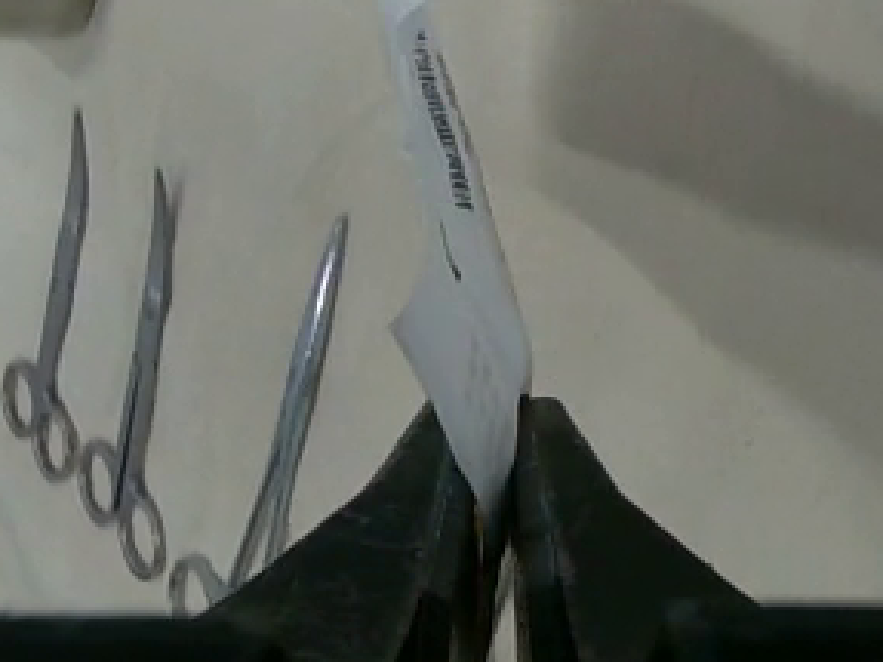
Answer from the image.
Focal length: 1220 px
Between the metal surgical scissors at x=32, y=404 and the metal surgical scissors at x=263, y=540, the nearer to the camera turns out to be the metal surgical scissors at x=263, y=540.
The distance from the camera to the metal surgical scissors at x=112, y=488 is 38.7 cm.
